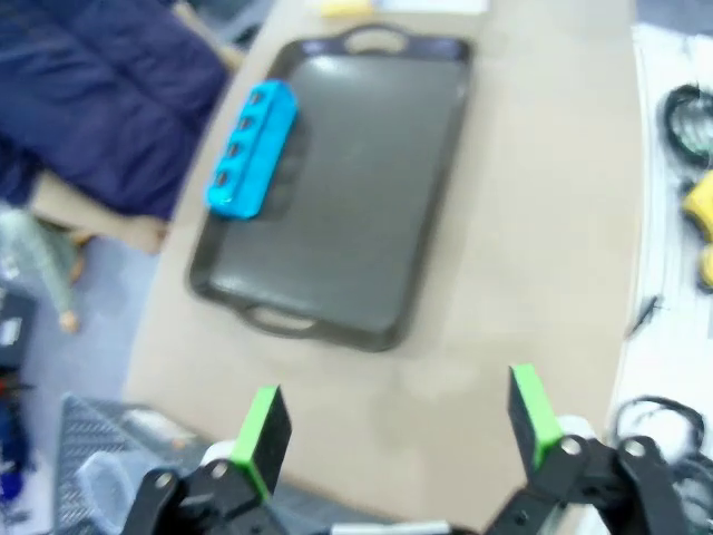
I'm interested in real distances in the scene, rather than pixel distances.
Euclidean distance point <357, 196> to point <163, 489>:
40.3 centimetres
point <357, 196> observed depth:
45.8 centimetres
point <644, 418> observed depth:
41.6 centimetres
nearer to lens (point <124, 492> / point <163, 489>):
point <163, 489>
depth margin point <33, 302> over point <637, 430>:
166.4 centimetres
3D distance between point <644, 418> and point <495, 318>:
28.2 centimetres
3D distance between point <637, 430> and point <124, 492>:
64.5 centimetres
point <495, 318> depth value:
38.7 centimetres
